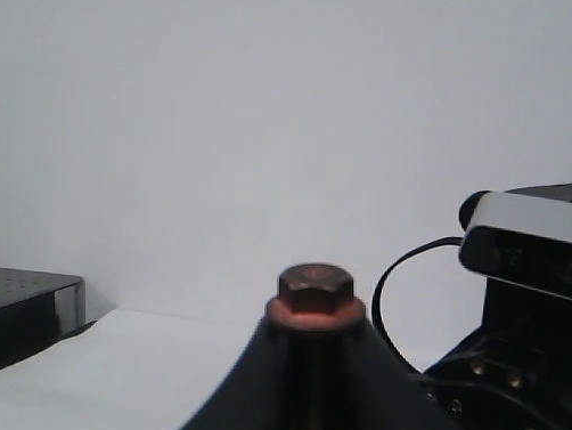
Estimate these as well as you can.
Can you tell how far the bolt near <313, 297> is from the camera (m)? 0.106 meters
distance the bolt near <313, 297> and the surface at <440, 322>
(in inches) 26.3 inches
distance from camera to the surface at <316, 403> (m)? 0.108 meters
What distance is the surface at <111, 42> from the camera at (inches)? 32.4 inches
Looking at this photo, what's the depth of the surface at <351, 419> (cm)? 8.9 centimeters
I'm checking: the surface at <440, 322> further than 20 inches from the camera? yes
